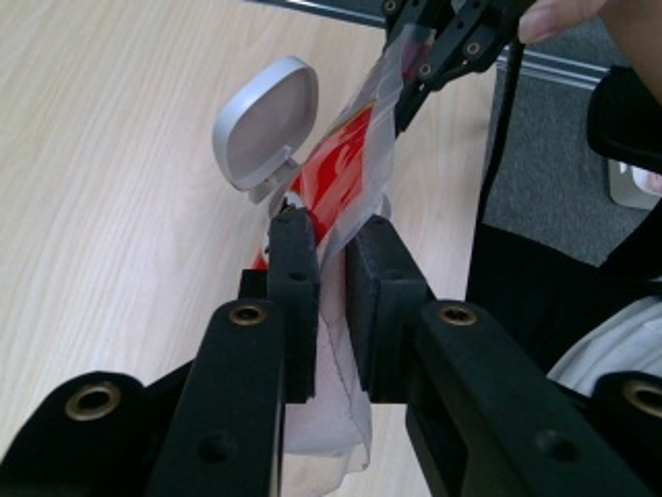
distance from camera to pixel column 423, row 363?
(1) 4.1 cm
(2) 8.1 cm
2
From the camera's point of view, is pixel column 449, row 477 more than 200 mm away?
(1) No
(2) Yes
1
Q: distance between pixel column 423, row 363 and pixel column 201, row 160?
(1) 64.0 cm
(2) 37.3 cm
2
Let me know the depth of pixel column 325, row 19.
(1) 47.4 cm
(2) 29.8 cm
1
